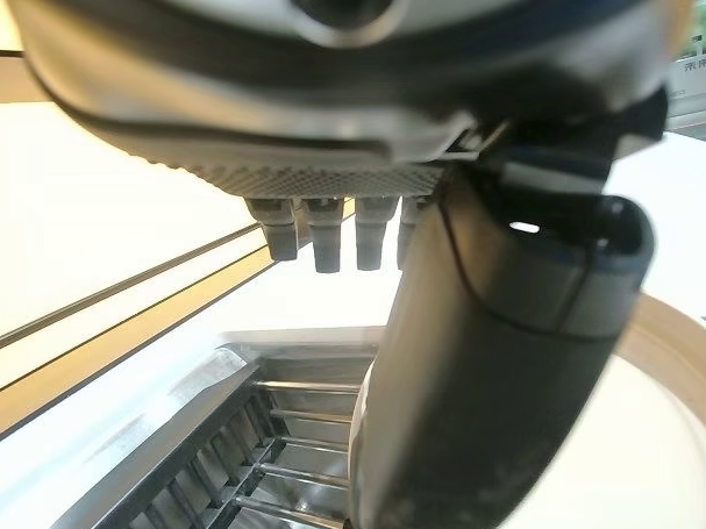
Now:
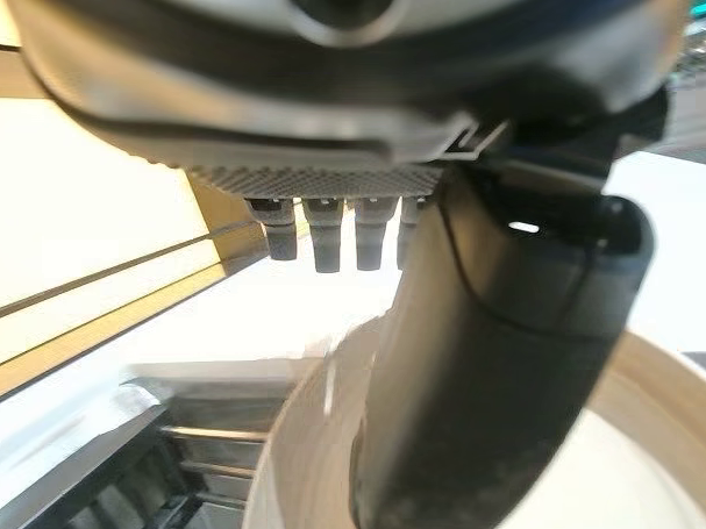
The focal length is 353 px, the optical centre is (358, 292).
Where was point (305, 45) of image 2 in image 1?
on the gripper
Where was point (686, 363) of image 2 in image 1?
[705, 324]
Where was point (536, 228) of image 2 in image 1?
on the gripper
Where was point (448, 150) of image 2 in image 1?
on the gripper
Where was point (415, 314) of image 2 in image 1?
on the gripper
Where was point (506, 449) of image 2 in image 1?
on the gripper
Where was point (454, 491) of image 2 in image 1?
on the gripper
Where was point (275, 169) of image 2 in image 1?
on the gripper
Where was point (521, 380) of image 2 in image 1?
on the gripper
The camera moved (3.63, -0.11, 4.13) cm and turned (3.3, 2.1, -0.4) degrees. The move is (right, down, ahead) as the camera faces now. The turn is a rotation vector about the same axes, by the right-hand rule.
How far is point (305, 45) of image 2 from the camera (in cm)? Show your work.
In image 1: it moves with the camera, so can't triangulate
Estimated depth: about 4.1 cm
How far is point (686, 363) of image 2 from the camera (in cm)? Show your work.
In image 1: (705, 324)
Lens distortion: small
Without the rotation = (705, 324) rotated by (-3.3, -2.1, 0.4) degrees = (682, 345)
Shift in y = 345 - 363 = -18 px
Pixels from centre = 345 - 292 = 53 px
Depth = (focal length * move down - pixels from centre * move ahead) / shift = (353 * (-0.11) - 53 * 4.13) / (-18) = (-38.83 - 218.89) / (-18) = -257.72 / (-18) = 14.3 cm
